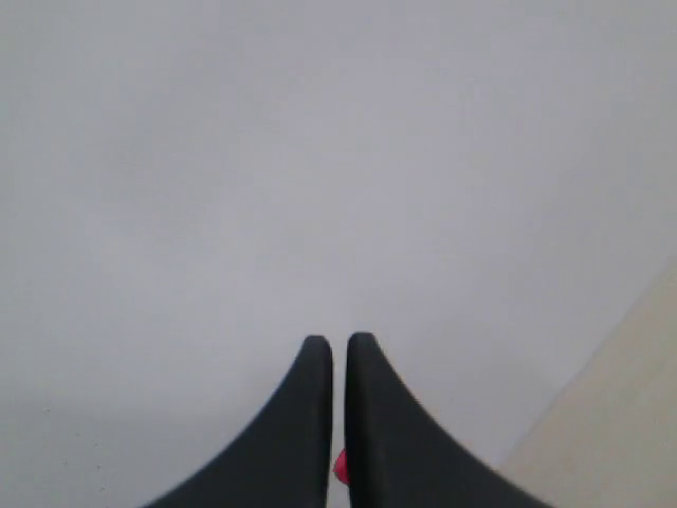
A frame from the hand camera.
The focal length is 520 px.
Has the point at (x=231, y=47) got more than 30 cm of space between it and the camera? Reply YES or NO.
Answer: YES
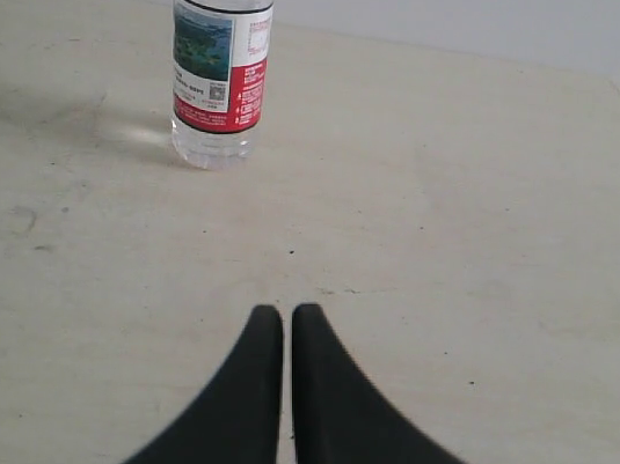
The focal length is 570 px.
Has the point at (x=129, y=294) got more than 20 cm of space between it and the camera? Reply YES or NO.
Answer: YES
